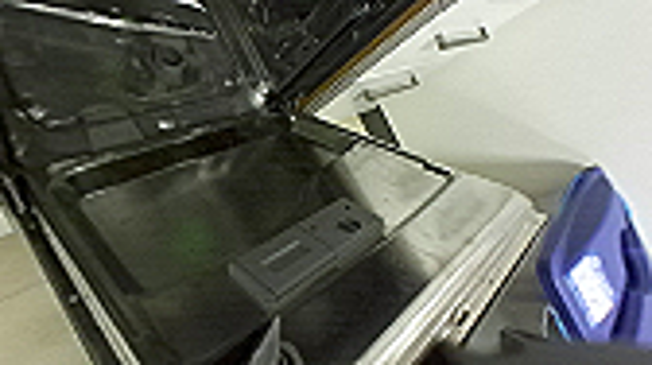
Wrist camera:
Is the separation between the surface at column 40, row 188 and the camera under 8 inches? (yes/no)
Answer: No.
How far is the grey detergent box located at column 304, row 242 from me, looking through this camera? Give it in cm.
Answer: About 37.8 centimetres from the camera.
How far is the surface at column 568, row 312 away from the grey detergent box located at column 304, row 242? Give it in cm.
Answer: I get 48.9 centimetres.
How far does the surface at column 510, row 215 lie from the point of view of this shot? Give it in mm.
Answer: About 474 millimetres from the camera.
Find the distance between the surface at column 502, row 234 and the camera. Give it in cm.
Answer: Depth: 45.1 centimetres.
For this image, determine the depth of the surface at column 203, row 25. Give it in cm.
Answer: It's roughly 70.6 centimetres from the lens.
